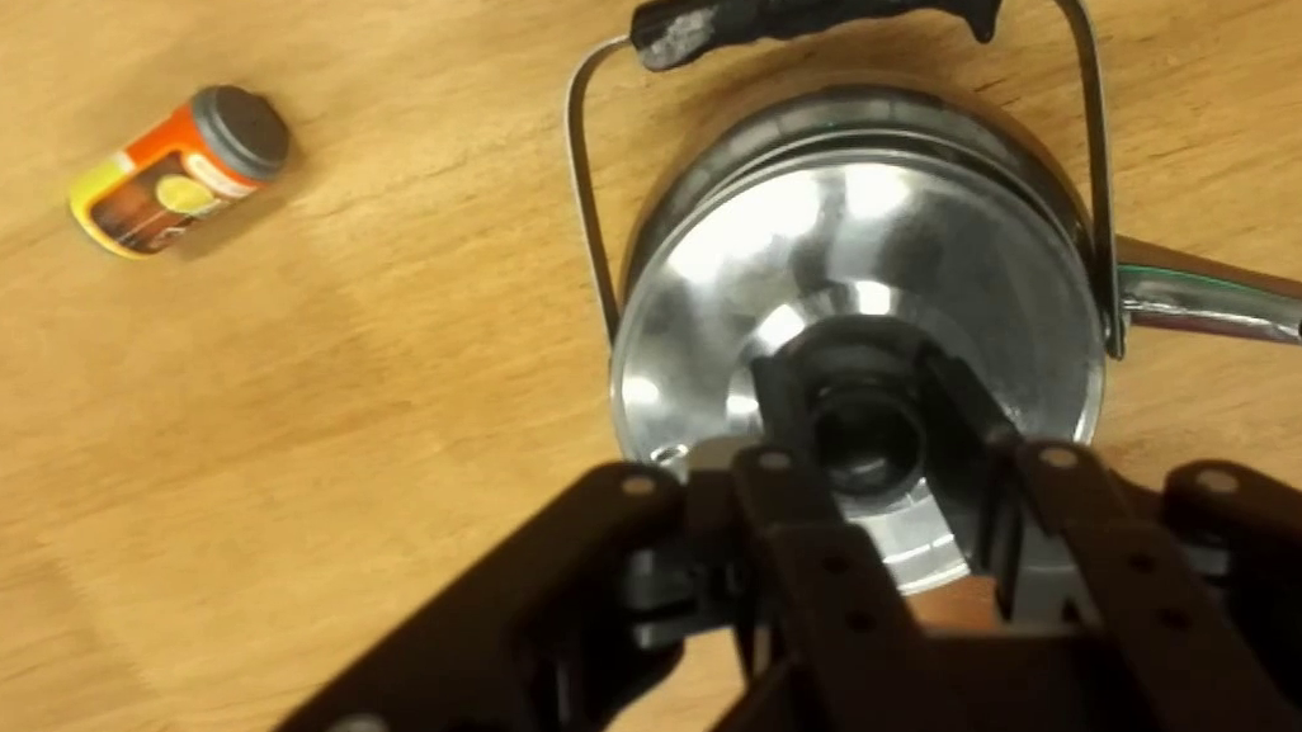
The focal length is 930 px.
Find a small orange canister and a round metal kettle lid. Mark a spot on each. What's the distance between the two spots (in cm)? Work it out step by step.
Small orange canister: at (210, 154), depth ≈ 24.3 cm
Round metal kettle lid: at (858, 236), depth ≈ 17.1 cm
Difference across the image ≈ 16.0 cm
Depth difference = 24.3 − 17.1 = 7.2 cm
Distance = √(difference across the image² + depth difference²) = √(16.0² + 7.2²) = 17.5 cm
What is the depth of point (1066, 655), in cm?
9.3
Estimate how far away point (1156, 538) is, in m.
0.10
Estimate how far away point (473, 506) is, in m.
0.31
